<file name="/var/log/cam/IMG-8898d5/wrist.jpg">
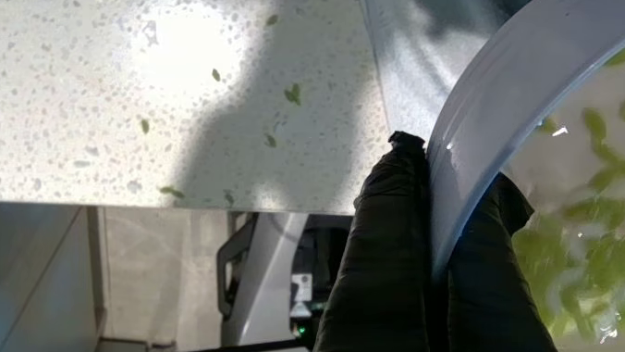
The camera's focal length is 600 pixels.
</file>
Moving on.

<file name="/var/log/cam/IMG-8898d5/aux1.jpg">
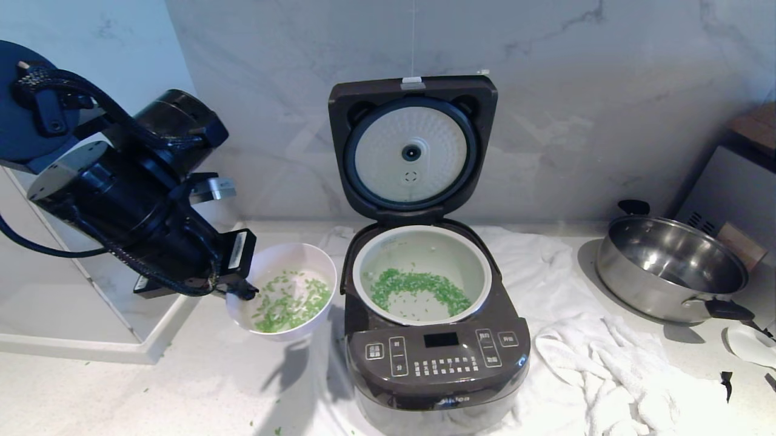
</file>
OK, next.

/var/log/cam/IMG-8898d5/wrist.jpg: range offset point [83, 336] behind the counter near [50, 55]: 0.960 m
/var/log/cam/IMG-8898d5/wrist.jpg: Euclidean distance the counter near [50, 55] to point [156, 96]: 0.062 m
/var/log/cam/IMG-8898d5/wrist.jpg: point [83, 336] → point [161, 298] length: 0.238 m
